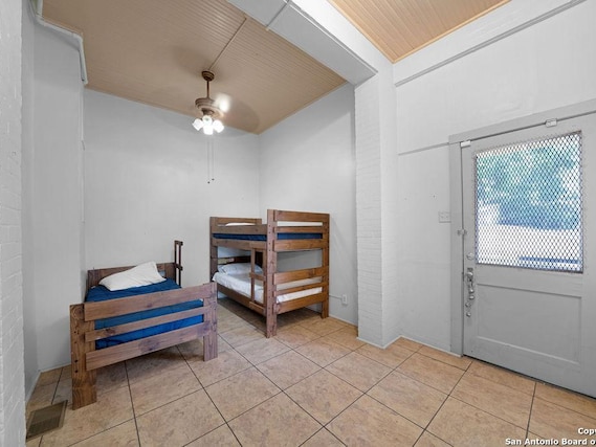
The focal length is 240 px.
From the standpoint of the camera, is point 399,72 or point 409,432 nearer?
point 409,432

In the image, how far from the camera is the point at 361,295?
8.90 feet

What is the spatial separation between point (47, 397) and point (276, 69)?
3.77 meters

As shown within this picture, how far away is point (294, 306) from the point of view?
3.03 metres

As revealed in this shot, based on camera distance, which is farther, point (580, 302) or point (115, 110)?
point (115, 110)

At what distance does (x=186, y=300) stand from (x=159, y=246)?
2066 millimetres

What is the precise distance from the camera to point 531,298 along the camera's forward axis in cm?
185

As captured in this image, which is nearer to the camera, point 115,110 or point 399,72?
point 399,72

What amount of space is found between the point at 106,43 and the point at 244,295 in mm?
3207

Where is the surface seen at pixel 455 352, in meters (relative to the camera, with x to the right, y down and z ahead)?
(1.56, 1.27, 2.26)

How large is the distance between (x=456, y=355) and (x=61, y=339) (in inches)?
150

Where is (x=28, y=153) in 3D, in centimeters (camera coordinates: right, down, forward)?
(-232, -61, 223)

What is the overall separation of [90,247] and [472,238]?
4645mm

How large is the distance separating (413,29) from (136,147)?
3.93 m

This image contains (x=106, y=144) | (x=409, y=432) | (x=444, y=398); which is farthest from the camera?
(x=106, y=144)

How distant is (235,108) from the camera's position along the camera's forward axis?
3.90 metres

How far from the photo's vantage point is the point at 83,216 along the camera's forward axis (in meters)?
3.15

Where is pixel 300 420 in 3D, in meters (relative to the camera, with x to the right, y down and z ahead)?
(0.02, 1.33, 1.61)

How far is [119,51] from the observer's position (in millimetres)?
2719

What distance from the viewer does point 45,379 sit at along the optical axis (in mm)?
2217

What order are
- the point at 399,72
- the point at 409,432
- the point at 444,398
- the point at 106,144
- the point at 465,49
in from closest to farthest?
the point at 409,432, the point at 444,398, the point at 465,49, the point at 399,72, the point at 106,144

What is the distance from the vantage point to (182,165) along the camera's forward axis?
13.5ft

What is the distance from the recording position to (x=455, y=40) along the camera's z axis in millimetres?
2221
